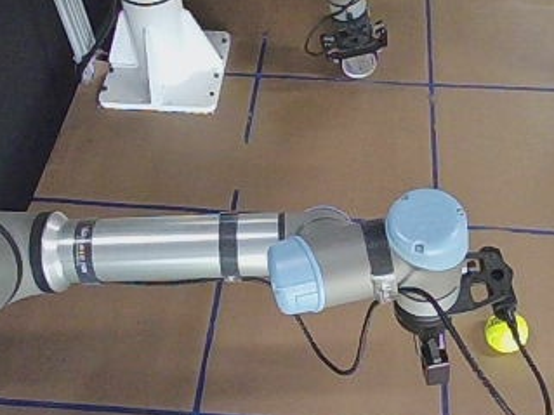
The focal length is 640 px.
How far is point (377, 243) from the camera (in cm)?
60.3
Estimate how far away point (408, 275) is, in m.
0.607
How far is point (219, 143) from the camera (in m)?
1.356
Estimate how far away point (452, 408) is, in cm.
102.9
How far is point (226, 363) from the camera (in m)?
1.070
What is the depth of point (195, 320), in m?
1.119
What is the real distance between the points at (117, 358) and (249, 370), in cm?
22.4
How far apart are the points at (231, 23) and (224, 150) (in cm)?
41.9
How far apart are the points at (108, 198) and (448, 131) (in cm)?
72.2
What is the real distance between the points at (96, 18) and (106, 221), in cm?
81.6
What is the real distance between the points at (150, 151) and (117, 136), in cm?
8.8
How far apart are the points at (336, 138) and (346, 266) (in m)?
0.803
